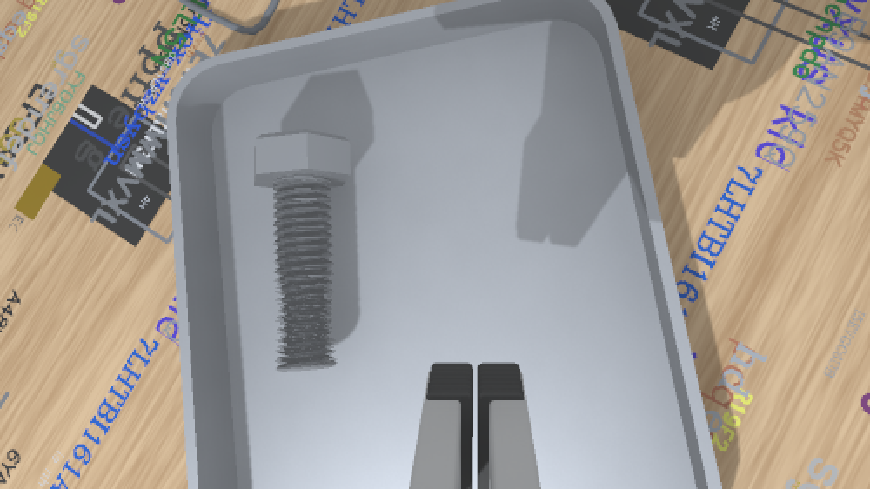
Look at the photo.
Seen from the wrist camera, the tray @ (x=430, y=267) is offset from the fingertips by 1.6cm to the left.
The side-to-side move that centers the gripper on the bolt @ (x=303, y=235) is 5.7cm to the left.
Measured at the fingertips, my distance to the point at (x=49, y=277) is 19.6cm.
For the arm to point straight at the tray @ (x=430, y=267), its up/down shift in the gripper's own frame is 1.2cm up.
Depth-wise, along the approach, the tray @ (x=430, y=267) lies in front of the fingers by 7.5cm.
